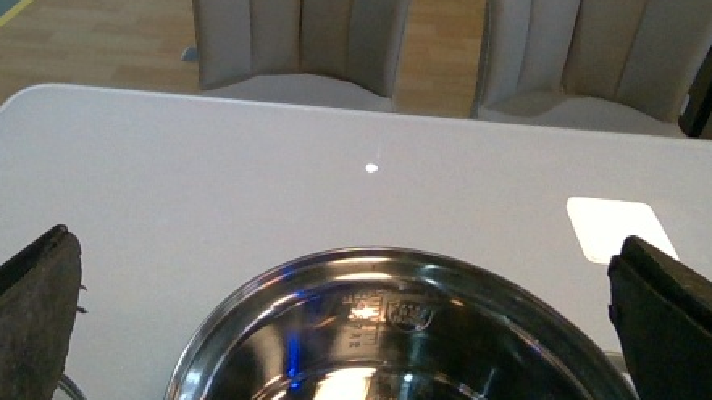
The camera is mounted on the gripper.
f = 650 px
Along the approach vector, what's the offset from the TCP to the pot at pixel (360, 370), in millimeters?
190 millimeters more.
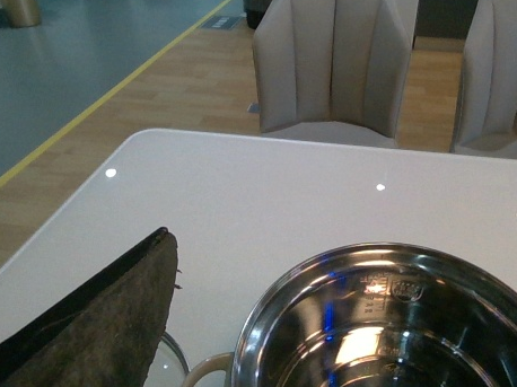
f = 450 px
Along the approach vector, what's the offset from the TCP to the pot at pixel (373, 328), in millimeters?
190 millimeters more.
